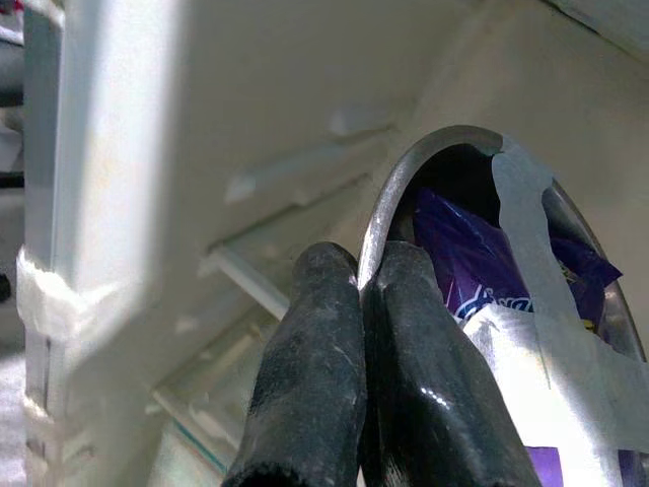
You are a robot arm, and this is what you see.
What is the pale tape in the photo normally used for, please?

Sticking or holding things together

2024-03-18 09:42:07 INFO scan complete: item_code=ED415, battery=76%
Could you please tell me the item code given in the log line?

ED415

Looking at this photo, what's the depth of the purple packet near (x=477, y=264)?

about 4.8 inches

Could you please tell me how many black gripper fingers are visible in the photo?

There are two black gripper fingers.

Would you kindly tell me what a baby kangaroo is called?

A joey

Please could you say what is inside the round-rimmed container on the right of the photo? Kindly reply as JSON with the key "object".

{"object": "purple packet"}

